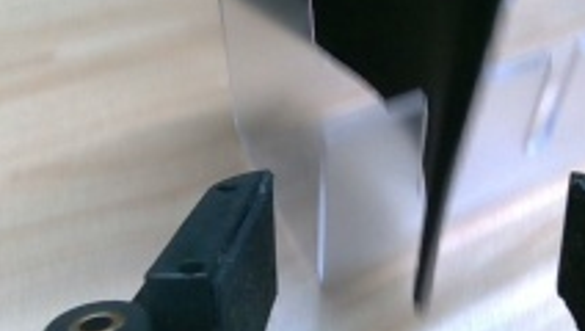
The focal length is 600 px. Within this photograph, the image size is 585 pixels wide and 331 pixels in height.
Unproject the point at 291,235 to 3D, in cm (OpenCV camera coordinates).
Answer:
(0.0, 2.3, 19.3)

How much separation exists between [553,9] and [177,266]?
22.8cm

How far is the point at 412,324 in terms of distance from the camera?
0.568 feet

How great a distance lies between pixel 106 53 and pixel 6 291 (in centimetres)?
10.8

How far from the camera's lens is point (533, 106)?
0.163m

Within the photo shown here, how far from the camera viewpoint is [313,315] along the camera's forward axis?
6.93 inches

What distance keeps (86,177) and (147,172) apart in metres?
0.020

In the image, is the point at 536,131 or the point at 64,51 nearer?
the point at 536,131

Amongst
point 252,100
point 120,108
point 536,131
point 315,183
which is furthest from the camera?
point 120,108

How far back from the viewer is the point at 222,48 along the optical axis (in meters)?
0.255

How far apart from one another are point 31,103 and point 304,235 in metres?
0.123

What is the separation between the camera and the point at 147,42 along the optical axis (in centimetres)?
25.8

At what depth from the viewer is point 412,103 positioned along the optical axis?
14.2 centimetres

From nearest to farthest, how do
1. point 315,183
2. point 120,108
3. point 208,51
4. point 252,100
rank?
point 315,183 < point 252,100 < point 120,108 < point 208,51

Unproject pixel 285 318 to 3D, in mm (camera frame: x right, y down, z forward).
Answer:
(-2, 45, 176)

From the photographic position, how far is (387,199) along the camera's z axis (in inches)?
6.49

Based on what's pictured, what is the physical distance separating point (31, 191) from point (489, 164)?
15.0 centimetres

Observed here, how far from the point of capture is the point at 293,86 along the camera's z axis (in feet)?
0.657

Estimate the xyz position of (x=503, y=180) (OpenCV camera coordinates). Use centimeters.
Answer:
(7.0, 0.5, 19.2)

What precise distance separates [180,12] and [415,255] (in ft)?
0.505

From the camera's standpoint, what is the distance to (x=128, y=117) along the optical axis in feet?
0.753

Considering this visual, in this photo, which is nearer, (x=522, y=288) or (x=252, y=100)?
(x=522, y=288)
